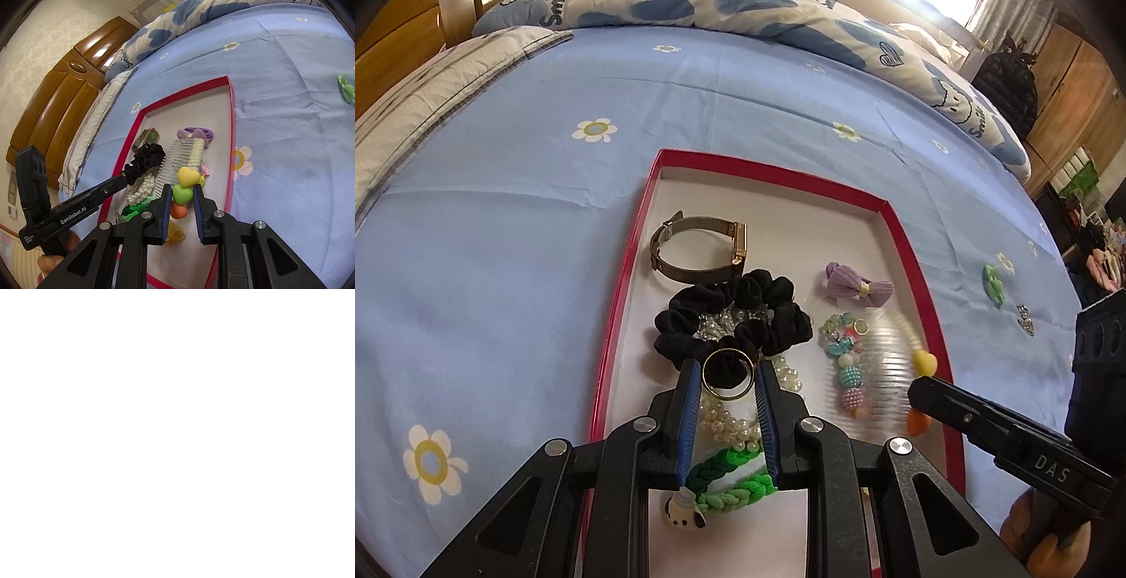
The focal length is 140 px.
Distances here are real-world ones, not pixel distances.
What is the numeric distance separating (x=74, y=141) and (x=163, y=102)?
2.442 ft

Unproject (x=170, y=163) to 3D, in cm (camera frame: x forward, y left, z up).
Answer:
(18.9, 1.0, -2.6)

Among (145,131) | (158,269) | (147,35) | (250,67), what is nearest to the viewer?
(158,269)

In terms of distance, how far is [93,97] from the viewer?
2.914ft

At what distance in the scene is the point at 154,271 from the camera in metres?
0.119

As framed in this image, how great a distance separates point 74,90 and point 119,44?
25.54 inches

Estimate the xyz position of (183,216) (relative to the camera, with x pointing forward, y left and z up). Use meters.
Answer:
(0.116, -0.005, -0.066)

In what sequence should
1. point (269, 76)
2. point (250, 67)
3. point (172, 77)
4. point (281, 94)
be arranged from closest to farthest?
point (281, 94) < point (269, 76) < point (250, 67) < point (172, 77)

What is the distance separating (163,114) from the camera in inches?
10.98

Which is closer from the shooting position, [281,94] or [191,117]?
[281,94]

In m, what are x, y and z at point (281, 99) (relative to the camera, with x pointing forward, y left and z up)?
(0.139, -0.137, 0.062)

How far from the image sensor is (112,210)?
219mm

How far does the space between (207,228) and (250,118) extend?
5.72 inches

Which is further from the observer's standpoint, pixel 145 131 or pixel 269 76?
pixel 145 131

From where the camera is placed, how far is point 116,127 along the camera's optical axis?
1.407 feet

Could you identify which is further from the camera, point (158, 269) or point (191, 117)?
point (191, 117)

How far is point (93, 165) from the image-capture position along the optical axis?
415mm

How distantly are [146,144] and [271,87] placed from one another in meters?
0.220

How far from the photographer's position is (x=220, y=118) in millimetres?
188

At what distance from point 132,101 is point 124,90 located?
23.8 cm

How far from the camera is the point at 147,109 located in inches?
12.12

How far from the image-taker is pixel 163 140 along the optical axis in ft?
0.786

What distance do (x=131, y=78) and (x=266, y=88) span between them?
2.315ft
